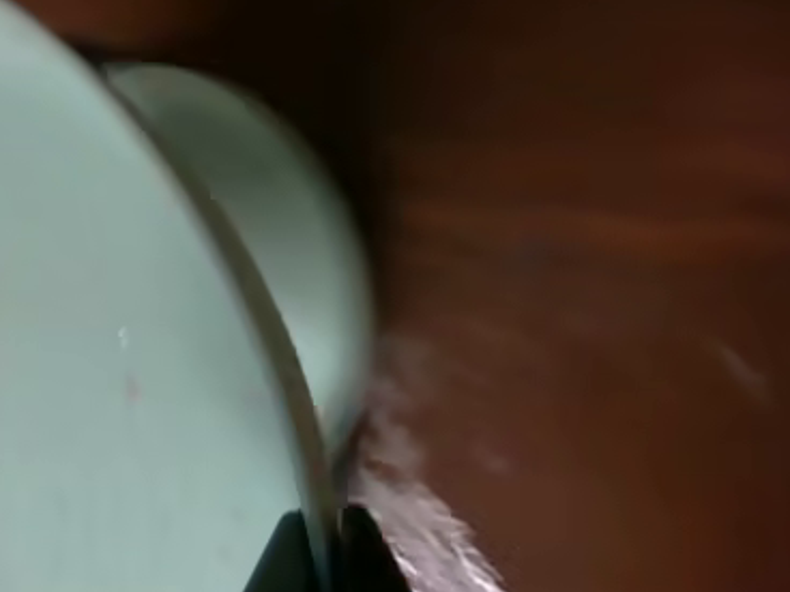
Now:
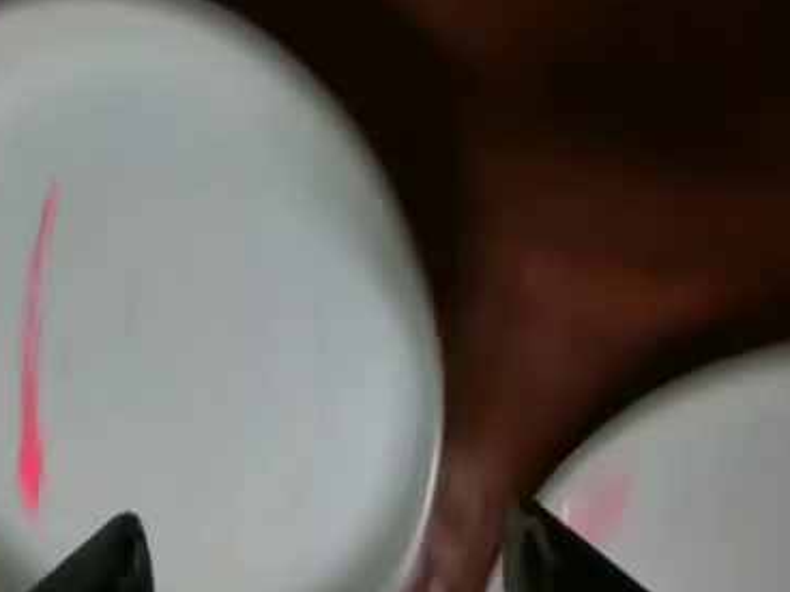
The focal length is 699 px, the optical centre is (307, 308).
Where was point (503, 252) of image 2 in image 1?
[384, 204]
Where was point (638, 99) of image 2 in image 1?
[453, 97]
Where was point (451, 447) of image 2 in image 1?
[368, 332]
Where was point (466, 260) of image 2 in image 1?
[363, 212]
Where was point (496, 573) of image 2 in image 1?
on the gripper
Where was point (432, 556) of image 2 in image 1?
[365, 404]
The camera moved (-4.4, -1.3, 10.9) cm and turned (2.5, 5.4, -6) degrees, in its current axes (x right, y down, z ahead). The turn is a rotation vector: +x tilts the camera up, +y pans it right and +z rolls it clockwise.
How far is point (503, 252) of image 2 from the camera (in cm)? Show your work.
Same point in image 1: (384, 204)
Lens distortion: small
With the camera's turn undone = (384, 204) rotated by (-2.5, -5.4, 6) degrees = (326, 241)
Shift in x = 326 - 503 = -177 px
Pixels from centre = 326 - 307 = 19 px
Depth = (focal length × move right - pixels from centre × move ahead) / shift = (699 × (-4.4) - 19 × 10.9) / (-177) = (-3075.6 - 207.1) / (-177) = -3282.7 / (-177) = 18.5 cm
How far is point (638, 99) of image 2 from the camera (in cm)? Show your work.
Same point in image 1: (453, 97)
Lens distortion: small
With the camera's turn undone = (453, 97) rotated by (-2.5, -5.4, 6) degrees = (403, 145)
Shift in x = 403 - 638 = -235 px
Pixels from centre = 403 - 307 = 96 px
Depth = (focal length × move right - pixels from centre × move ahead) / shift = (699 × (-4.4) - 96 × 10.9) / (-235) = (-3075.6 - 1046.4) / (-235) = -4122 / (-235) = 17.5 cm
